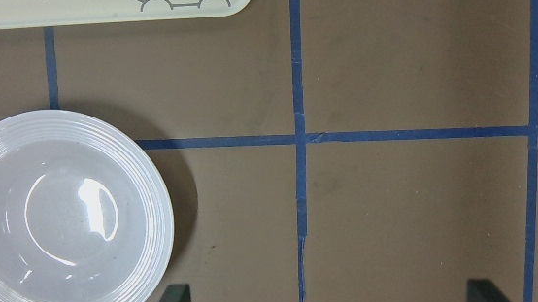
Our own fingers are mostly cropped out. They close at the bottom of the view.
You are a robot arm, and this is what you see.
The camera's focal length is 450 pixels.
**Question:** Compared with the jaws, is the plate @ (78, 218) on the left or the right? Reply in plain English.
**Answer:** Left.

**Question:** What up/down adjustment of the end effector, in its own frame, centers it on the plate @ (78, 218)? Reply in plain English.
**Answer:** It's 6.8cm down in the gripper's frame.

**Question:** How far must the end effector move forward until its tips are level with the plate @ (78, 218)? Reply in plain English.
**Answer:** 29.8cm or so.

